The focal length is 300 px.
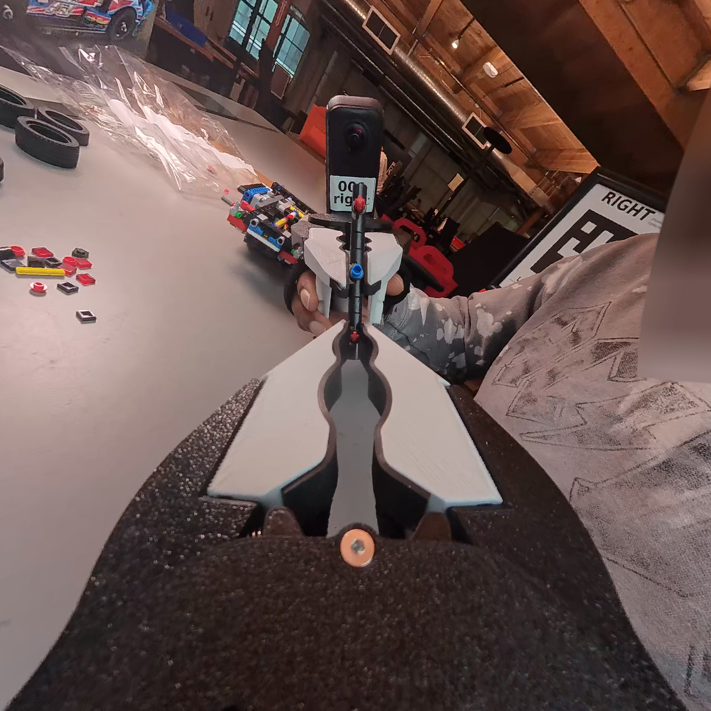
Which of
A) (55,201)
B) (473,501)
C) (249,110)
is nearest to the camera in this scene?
(473,501)

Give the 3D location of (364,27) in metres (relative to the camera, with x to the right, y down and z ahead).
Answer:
(0.143, -5.392, 4.911)

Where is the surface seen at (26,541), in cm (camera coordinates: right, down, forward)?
(-13.0, 7.4, 11.8)

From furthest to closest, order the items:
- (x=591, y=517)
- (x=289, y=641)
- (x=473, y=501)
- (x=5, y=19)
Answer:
(x=5, y=19)
(x=591, y=517)
(x=473, y=501)
(x=289, y=641)

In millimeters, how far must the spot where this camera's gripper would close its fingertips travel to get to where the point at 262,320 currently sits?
196

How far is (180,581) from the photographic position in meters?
0.047

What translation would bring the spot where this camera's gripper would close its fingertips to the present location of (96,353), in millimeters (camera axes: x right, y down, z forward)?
(-163, 13, 35)

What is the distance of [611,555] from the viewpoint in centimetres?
18.6

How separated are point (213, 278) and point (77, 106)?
31.0 centimetres

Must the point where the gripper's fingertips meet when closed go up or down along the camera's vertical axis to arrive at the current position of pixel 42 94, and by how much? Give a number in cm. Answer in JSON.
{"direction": "up", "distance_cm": 31.8}

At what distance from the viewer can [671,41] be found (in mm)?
2823

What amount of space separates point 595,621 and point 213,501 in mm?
70

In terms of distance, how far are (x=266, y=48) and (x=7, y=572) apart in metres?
3.595

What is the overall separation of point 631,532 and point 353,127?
33.2cm

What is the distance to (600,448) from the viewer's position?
22.3 cm

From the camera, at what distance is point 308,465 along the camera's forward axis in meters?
0.070

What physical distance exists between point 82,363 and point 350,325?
167mm

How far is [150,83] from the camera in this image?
1.496 feet

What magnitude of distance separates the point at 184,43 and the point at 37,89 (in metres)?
3.282

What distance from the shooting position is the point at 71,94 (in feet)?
1.262

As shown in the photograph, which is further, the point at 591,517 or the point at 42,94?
the point at 42,94

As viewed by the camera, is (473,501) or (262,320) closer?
(473,501)

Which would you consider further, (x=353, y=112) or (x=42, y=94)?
(x=42, y=94)

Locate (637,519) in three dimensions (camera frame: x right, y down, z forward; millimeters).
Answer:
(175, 102, 185)

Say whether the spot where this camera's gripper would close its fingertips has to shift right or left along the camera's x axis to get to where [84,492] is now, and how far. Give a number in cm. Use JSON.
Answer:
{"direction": "left", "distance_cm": 12.6}

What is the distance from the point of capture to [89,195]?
29.4cm

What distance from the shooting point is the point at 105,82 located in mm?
414
